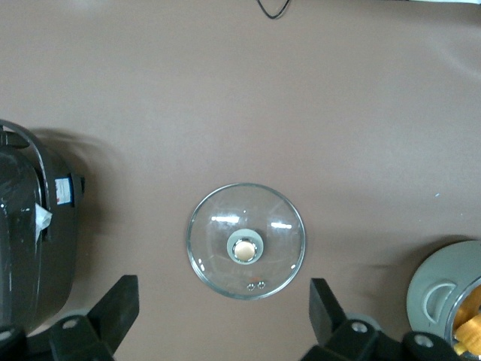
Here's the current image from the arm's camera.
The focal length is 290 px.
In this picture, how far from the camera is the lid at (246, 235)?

0.554 m

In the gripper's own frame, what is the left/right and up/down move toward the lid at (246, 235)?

right: 0.016 m, down: 0.069 m

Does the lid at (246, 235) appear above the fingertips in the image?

yes

